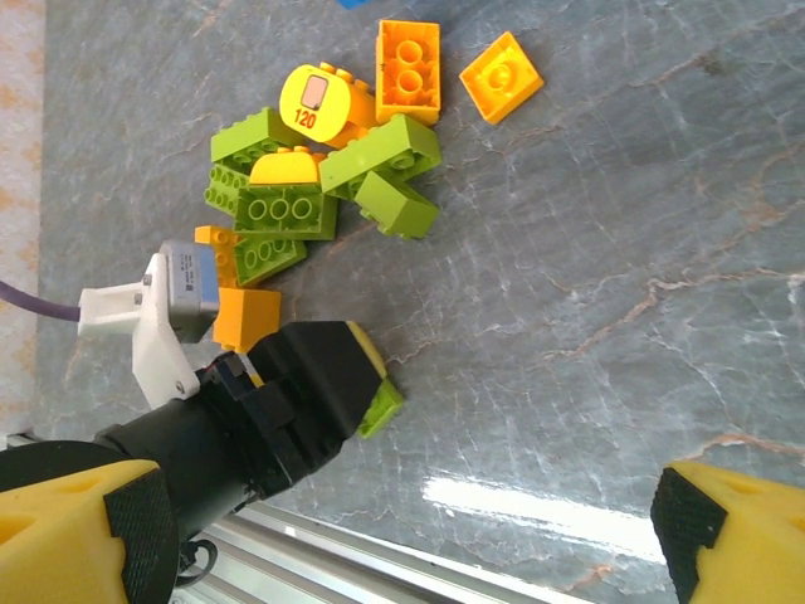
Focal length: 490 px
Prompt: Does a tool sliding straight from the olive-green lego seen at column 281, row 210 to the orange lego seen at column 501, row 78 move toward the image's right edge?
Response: yes

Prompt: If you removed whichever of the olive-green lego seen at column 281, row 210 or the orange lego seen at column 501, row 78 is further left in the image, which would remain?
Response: the orange lego

